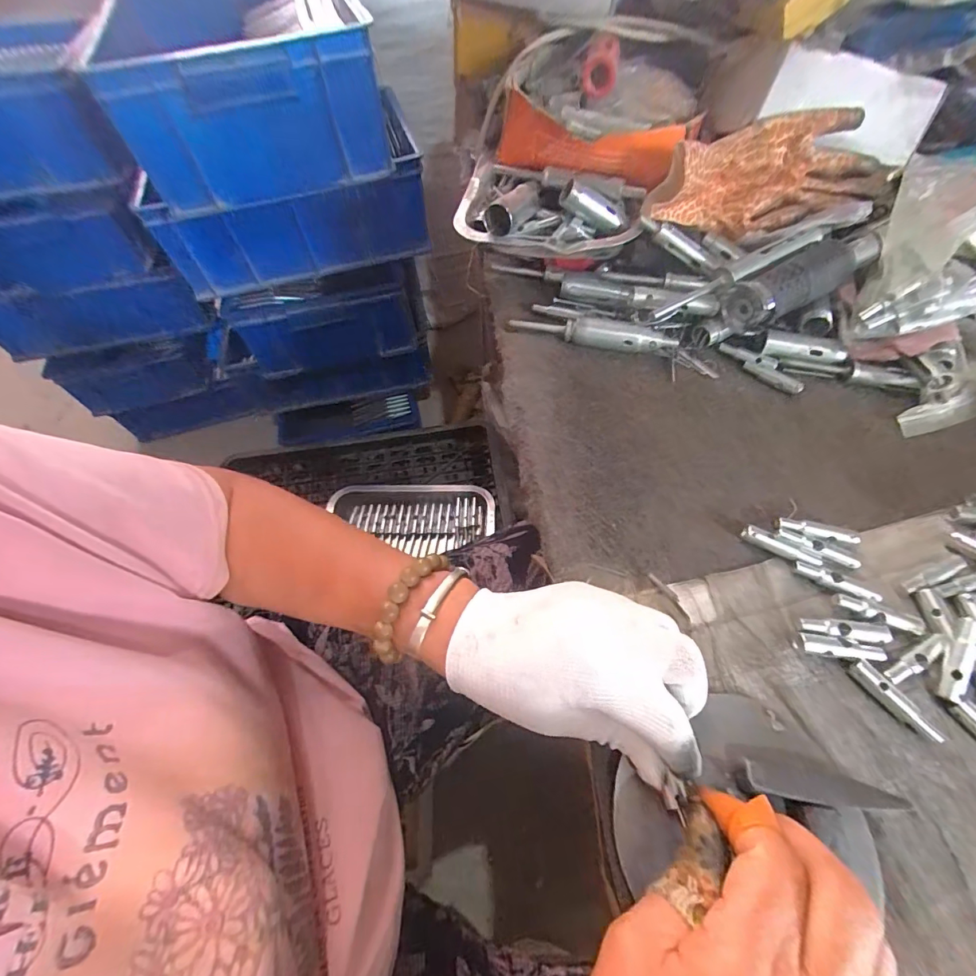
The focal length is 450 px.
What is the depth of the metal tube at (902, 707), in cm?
26.3
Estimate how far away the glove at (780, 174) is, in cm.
40.8
